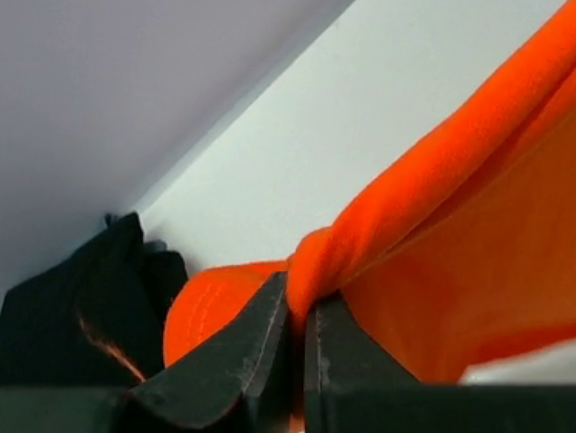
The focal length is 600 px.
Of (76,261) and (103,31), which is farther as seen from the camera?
(76,261)

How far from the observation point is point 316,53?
78.4cm

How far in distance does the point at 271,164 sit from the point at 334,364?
0.66 m

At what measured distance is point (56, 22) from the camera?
58.1 cm

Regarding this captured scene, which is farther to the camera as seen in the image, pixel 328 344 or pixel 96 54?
pixel 96 54

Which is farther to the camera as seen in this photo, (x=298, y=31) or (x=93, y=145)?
(x=298, y=31)

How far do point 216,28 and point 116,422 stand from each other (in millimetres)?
700

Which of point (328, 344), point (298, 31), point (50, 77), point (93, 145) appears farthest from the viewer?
point (298, 31)

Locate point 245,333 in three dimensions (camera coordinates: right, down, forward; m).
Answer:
(-0.007, 0.020, 0.103)

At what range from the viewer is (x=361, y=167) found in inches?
27.07

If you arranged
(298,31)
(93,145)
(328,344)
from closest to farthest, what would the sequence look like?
(328,344), (93,145), (298,31)

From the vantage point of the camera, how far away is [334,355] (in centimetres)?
9.3

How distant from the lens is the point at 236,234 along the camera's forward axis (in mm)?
720

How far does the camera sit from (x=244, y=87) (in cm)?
78.1

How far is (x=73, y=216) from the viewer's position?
29.11 inches

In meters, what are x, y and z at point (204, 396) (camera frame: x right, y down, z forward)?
(-0.010, 0.022, 0.075)

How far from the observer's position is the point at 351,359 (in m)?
0.09

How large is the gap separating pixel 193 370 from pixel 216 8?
64.9 cm

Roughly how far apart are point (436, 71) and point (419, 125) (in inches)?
2.90

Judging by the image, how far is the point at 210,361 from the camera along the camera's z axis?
0.09 metres

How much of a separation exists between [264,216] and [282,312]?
1.965 feet

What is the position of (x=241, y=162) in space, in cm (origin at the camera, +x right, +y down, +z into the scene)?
(-5.7, -6.7, 76.2)

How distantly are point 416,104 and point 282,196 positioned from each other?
0.19m
